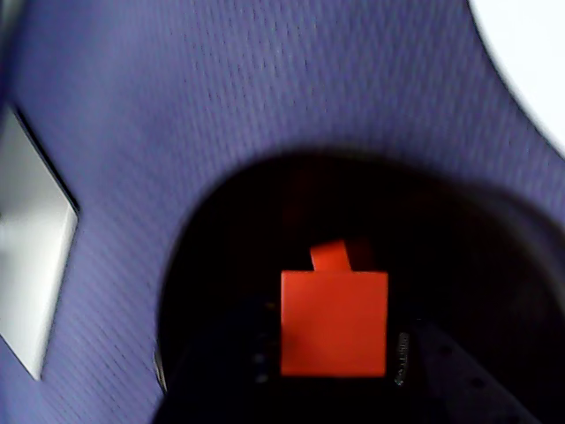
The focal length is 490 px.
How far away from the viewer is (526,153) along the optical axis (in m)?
0.176

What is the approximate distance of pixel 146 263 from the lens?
0.903ft

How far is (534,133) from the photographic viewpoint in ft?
0.568

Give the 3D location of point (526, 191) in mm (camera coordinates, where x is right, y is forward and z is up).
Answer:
(83, 178, 7)

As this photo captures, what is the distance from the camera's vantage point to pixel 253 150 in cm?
24.2

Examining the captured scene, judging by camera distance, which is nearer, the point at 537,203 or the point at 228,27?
the point at 537,203

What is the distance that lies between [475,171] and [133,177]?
0.652ft

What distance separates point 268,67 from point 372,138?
0.066 meters

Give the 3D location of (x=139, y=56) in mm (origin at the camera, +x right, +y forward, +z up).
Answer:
(-113, 277, 97)

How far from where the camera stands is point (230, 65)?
0.803 ft

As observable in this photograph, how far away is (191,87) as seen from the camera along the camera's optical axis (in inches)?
10.14

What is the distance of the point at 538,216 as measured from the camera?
0.577ft

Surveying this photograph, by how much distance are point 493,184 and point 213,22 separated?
0.568ft

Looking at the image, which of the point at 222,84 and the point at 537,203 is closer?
the point at 537,203

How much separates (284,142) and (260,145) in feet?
0.044

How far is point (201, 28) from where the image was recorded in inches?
9.97

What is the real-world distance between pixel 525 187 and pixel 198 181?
16.8 centimetres

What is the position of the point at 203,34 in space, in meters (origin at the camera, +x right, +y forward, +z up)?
(-0.065, 0.253, 0.099)

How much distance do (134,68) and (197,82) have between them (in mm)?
58

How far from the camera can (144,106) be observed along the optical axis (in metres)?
0.275
